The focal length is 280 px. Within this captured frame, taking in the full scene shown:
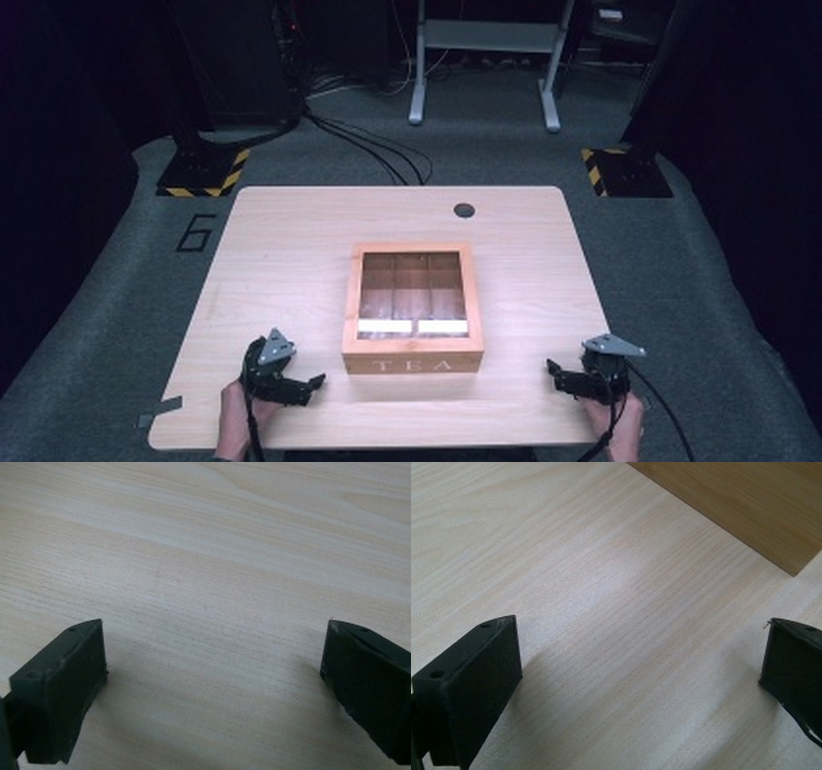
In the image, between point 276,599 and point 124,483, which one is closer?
point 276,599

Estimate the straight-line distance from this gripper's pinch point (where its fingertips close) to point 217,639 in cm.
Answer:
0.4

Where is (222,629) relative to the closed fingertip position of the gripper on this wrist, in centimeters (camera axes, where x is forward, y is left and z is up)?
(0.3, -0.5, 0.1)

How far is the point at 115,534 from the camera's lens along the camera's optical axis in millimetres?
138

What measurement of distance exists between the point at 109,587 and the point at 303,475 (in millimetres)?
130

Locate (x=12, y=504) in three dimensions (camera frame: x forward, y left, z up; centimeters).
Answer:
(14.4, 10.5, 6.0)

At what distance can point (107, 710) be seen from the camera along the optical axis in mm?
98

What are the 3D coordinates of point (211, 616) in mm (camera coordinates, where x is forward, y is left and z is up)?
(118, -2, 0)

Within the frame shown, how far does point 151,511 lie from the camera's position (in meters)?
0.146

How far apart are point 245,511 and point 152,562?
0.059 meters

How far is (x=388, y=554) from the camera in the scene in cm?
14.0

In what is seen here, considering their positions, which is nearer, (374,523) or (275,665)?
(275,665)

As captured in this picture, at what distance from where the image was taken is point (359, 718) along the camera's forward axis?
79mm

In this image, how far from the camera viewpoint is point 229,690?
0.343 feet

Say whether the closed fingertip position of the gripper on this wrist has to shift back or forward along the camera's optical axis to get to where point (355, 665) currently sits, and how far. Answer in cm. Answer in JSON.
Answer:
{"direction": "back", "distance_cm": 3.3}

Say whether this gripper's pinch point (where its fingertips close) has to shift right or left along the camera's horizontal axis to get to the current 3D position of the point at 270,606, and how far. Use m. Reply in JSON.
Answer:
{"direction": "right", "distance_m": 0.026}

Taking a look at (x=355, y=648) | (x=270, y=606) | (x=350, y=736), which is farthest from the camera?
(x=270, y=606)

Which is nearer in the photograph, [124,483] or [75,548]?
[75,548]

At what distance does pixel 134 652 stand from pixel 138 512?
7.9 centimetres

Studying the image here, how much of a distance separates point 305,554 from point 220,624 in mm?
57

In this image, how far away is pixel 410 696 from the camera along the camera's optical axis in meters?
0.064

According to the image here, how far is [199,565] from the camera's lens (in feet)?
0.430

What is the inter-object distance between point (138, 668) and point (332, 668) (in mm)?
68

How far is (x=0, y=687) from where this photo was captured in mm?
99

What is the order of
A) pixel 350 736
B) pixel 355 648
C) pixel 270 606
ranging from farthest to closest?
pixel 270 606 > pixel 350 736 > pixel 355 648

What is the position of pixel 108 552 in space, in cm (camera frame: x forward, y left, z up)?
(13.2, 4.7, 3.1)

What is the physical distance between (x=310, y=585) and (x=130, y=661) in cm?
8.5
